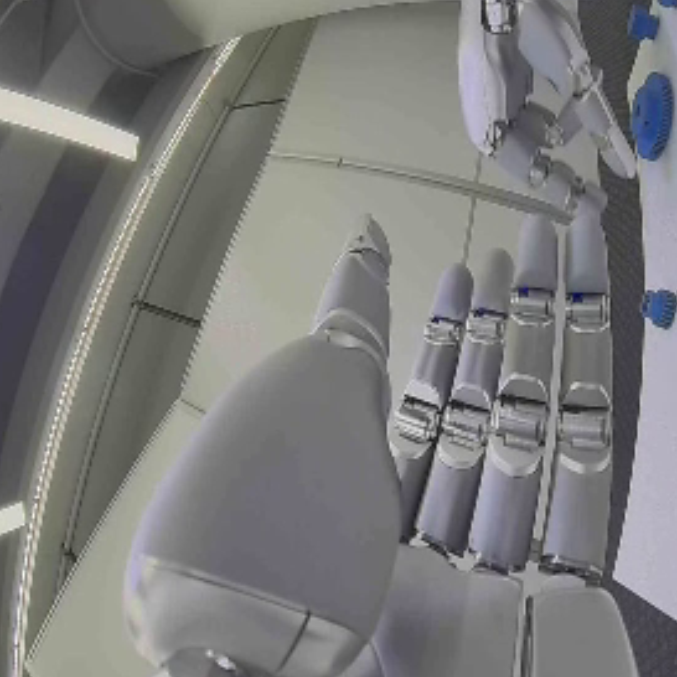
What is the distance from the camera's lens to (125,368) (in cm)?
155.0

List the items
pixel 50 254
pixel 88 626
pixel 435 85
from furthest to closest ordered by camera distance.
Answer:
pixel 50 254
pixel 435 85
pixel 88 626

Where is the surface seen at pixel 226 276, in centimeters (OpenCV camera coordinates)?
(-38.8, -17.3, 112.6)

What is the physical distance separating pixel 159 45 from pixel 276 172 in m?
0.937

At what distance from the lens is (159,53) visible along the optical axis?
4.298 feet

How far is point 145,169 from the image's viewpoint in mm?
1296

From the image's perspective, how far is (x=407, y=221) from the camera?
3.178 ft

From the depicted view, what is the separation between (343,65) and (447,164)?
0.561 meters

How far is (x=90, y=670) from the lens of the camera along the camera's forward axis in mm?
640

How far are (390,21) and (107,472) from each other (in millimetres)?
2170

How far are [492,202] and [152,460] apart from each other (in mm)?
1243

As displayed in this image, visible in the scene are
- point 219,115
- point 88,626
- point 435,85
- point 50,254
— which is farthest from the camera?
point 219,115

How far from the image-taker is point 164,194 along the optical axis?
5.108 feet

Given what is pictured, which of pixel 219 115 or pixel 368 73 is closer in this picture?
pixel 368 73

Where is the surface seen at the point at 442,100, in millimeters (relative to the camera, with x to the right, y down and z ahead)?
(354, -655, 1013)

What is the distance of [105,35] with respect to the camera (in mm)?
1192

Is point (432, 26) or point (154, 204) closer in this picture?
point (432, 26)

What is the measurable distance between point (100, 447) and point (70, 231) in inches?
35.95

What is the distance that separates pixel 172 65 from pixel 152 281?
930 mm

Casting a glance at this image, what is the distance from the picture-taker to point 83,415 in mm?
1439

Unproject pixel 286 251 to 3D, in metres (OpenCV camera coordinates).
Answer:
(-0.170, -0.225, 1.072)

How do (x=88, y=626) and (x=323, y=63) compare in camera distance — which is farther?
(x=323, y=63)

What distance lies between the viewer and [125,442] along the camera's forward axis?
1.474 m
